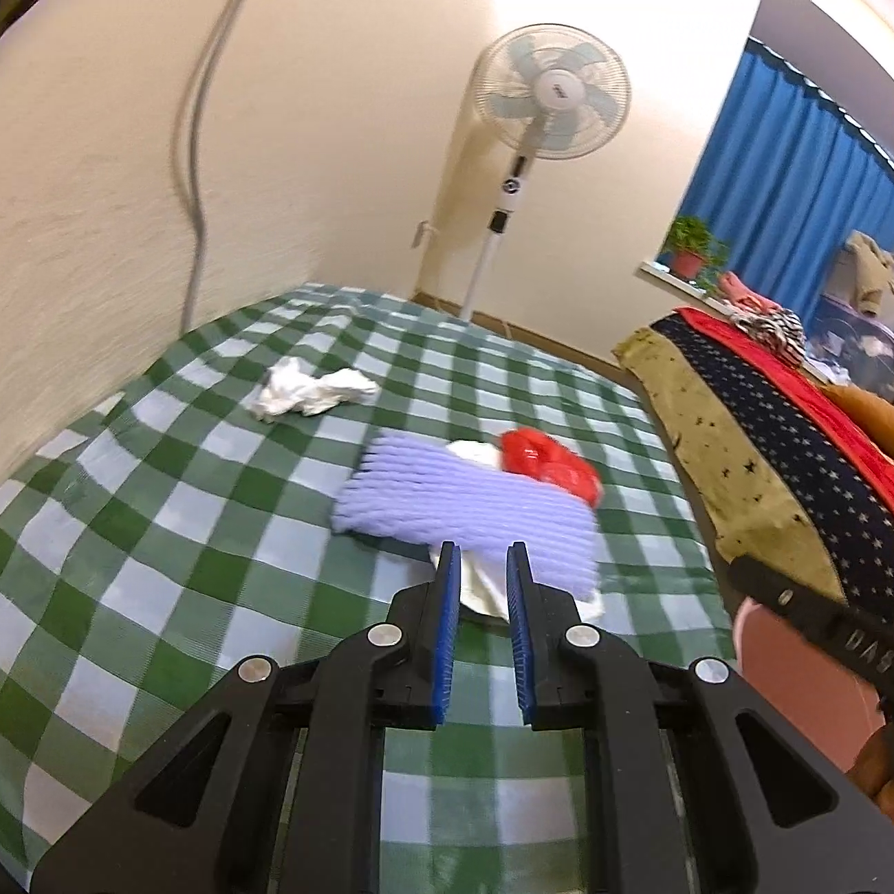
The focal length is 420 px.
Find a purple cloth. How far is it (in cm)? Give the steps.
Position in the image: (414, 492)
Endpoints: (352, 477), (595, 544)
Apparent span = √((595 − 352)² + (544 − 477)²) = 252 px
True span ≈ 14.1 cm
Depth = focal length × true span ÷ apparent span = 420 × 14.1 ÷ 252 = 23.5 cm
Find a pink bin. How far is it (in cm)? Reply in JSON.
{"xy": [807, 687], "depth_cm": 29.7}
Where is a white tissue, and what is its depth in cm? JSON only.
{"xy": [287, 389], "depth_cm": 26.1}
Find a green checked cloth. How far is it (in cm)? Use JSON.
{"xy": [161, 544], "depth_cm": 15.6}
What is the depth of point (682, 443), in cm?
75.9
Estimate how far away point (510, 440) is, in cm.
30.0
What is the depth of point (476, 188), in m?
1.257
